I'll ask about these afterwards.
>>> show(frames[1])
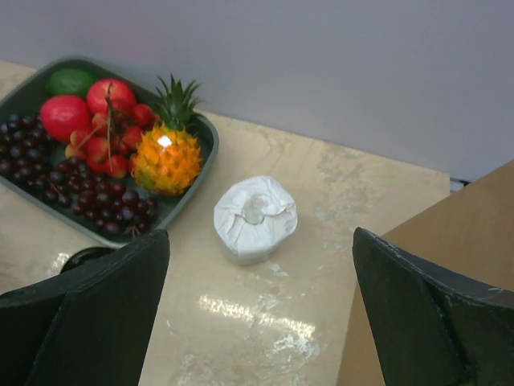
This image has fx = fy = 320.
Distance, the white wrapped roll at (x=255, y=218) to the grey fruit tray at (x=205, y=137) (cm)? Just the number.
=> 20.2
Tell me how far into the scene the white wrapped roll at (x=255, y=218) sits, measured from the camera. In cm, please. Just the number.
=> 41.9
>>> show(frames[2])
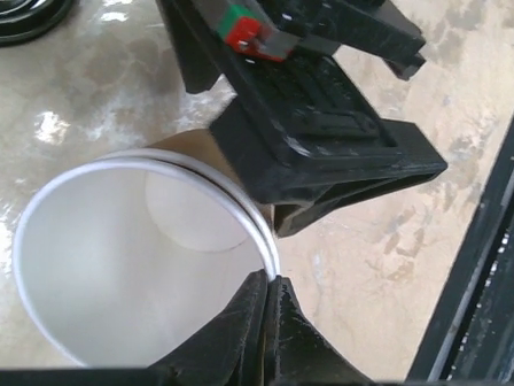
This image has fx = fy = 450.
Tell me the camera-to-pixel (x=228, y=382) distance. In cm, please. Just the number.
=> 6.4
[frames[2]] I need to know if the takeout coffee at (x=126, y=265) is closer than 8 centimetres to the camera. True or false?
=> False.
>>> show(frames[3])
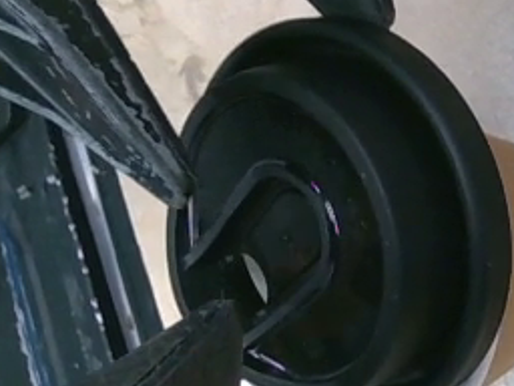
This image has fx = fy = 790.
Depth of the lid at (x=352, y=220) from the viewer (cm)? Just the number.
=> 14.7
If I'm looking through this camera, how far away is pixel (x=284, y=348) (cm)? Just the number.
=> 16.5
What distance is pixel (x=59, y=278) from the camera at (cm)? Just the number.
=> 43.5
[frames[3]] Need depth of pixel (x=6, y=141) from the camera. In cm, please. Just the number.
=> 46.7
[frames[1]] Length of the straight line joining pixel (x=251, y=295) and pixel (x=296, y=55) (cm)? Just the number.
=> 36.5
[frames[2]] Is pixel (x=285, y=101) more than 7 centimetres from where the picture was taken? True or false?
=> True.
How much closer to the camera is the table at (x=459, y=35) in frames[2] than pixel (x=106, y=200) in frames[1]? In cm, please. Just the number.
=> 10.9
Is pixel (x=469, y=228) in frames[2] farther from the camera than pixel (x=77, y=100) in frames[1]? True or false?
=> False.
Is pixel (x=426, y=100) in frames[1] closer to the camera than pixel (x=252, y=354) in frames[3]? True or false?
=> False.
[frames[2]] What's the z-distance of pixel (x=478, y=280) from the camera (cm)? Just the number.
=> 36.8
